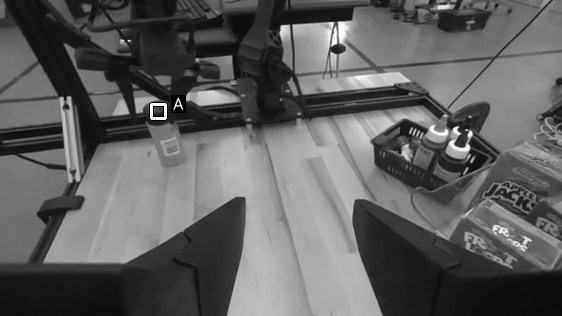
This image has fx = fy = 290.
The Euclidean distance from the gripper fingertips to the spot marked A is 415 millimeters.
